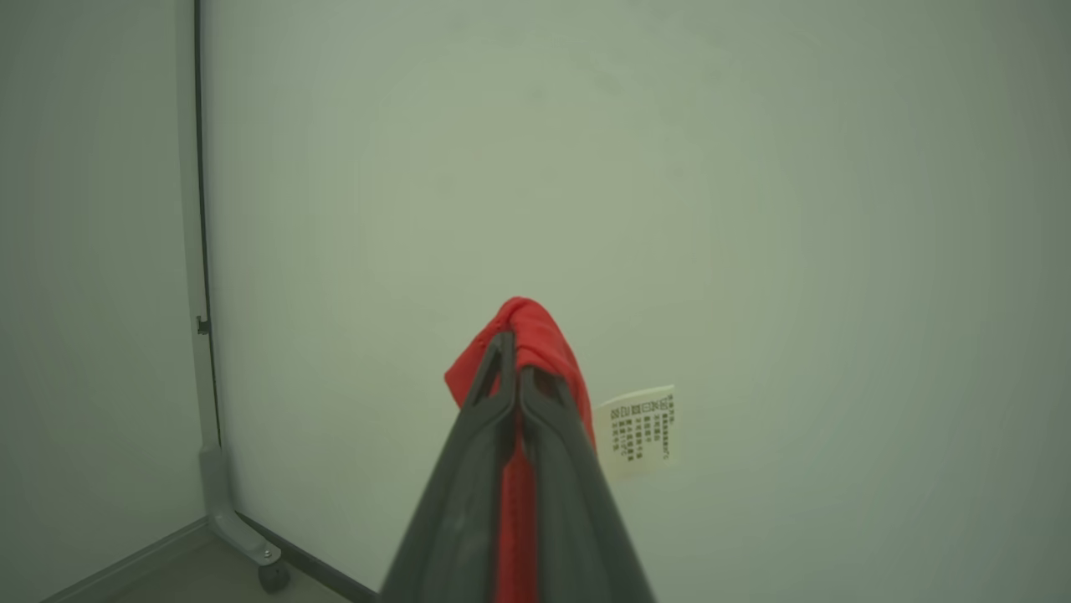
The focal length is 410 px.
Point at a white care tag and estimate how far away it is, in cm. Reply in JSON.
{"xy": [637, 420], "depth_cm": 47.7}
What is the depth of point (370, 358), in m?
0.641
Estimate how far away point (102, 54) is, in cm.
57.3
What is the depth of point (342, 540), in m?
0.754
